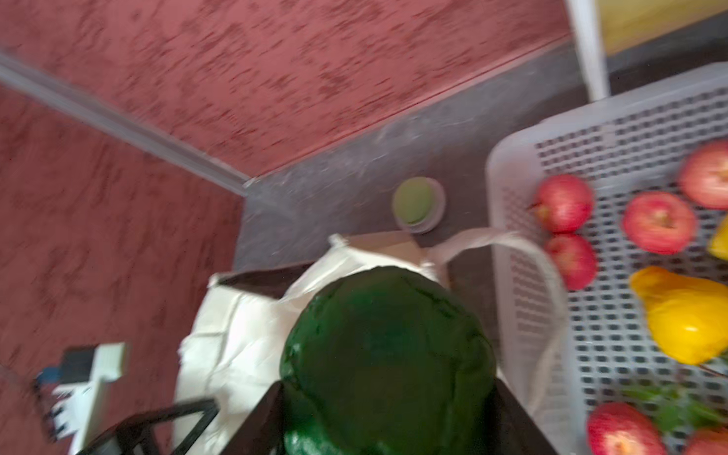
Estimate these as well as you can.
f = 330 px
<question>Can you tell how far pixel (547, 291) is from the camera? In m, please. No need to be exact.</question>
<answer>0.36m</answer>
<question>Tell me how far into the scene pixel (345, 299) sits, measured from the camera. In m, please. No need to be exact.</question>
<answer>0.10m</answer>
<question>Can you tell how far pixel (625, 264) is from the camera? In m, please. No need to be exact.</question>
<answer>0.34m</answer>
